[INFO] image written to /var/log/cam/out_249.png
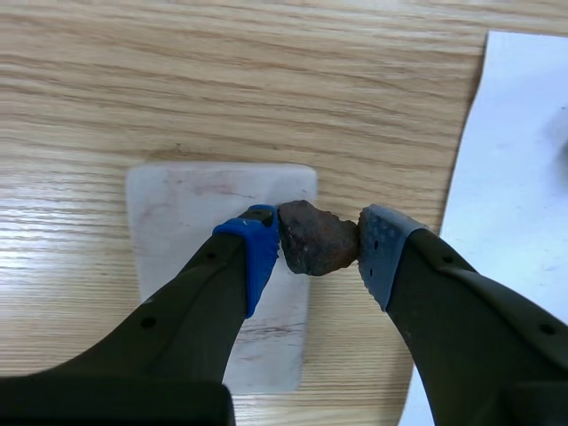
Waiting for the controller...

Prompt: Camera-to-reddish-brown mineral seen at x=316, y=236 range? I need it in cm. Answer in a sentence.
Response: I'd estimate 12.8 centimetres.

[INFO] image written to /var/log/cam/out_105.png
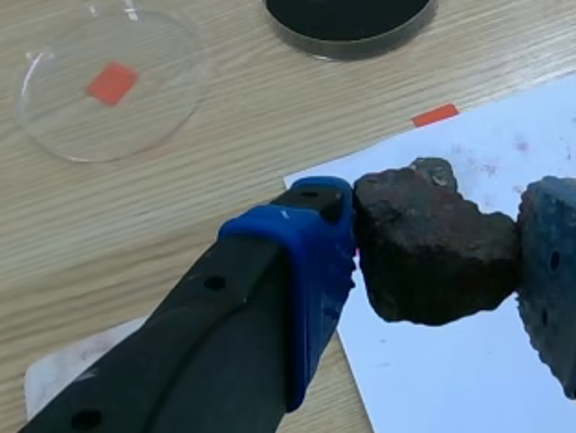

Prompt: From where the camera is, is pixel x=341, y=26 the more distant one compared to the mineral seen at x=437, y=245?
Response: Yep.

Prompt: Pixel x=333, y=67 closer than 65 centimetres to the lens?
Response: Yep.

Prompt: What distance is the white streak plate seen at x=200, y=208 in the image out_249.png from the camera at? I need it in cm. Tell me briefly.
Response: 12.0 centimetres.

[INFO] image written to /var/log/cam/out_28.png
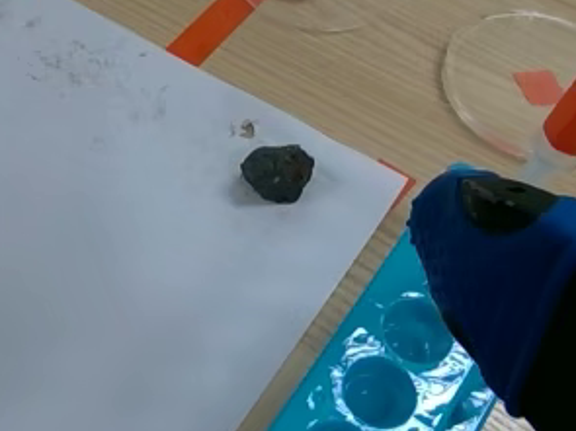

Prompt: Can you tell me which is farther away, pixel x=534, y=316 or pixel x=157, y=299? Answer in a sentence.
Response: That would be pixel x=157, y=299.

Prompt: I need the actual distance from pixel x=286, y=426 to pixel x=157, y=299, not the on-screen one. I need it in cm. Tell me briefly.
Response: Estimated: 7.8 centimetres.

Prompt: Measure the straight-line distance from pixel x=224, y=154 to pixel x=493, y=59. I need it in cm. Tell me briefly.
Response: roughly 14.5 centimetres

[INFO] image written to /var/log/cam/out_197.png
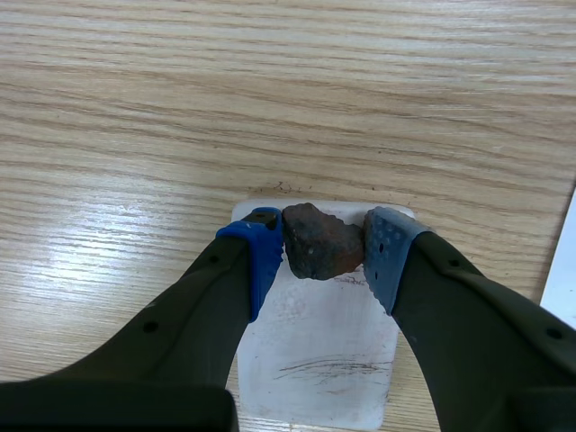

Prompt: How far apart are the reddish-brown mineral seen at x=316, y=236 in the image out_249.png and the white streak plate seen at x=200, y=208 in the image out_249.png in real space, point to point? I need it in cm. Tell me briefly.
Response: Roughly 4.3 centimetres.

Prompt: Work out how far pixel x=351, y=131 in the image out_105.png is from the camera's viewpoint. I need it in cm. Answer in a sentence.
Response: The camera is 31.1 centimetres from pixel x=351, y=131 in the image out_105.png.

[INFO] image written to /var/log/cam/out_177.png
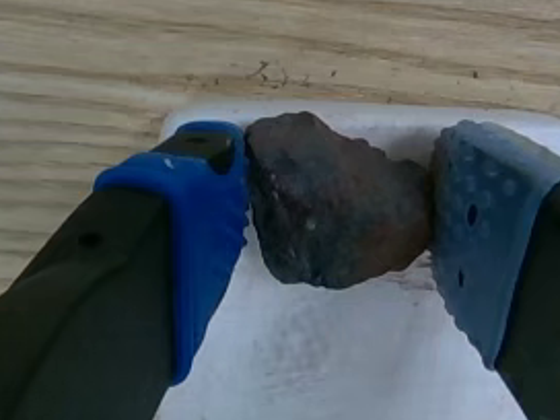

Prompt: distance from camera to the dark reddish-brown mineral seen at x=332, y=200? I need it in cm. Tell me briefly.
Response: 12.7 centimetres from the camera.

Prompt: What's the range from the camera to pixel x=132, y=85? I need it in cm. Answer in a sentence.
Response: Pixel x=132, y=85 sits about 12.0 centimetres away.

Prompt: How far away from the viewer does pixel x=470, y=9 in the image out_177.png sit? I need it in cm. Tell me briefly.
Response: Looks like 11.8 centimetres.

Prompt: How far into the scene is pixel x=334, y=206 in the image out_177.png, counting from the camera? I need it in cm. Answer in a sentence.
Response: That's 12.7 centimetres.

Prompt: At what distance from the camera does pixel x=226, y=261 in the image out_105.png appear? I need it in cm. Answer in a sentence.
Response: That's 10.8 centimetres.

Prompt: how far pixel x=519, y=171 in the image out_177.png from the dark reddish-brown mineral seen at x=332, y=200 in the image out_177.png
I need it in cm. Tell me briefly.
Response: About 3.0 centimetres, straight-line.

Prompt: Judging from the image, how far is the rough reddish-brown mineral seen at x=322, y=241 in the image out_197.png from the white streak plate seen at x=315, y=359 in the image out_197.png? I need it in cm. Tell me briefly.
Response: roughly 4.5 centimetres

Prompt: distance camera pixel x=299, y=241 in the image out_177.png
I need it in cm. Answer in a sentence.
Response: Its depth is about 12.9 centimetres.

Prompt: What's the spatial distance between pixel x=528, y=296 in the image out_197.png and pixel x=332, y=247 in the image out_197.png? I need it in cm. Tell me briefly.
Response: roughly 7.3 centimetres

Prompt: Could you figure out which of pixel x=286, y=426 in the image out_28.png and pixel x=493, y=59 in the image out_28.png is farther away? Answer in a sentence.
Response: I'd go with pixel x=493, y=59 in the image out_28.png.

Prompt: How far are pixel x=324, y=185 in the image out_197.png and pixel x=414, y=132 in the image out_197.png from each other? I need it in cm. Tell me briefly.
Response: About 3.3 centimetres apart.

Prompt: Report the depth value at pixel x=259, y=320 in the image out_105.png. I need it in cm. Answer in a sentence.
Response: It's about 10.4 centimetres away.

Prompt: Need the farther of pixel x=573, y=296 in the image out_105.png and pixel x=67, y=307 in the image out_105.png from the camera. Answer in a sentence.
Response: Pixel x=67, y=307 in the image out_105.png is more distant.

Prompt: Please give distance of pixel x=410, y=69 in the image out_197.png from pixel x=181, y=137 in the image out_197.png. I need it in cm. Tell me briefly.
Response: approx 7.7 centimetres

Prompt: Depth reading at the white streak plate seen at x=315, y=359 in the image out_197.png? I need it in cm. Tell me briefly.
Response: Looks like 13.1 centimetres.

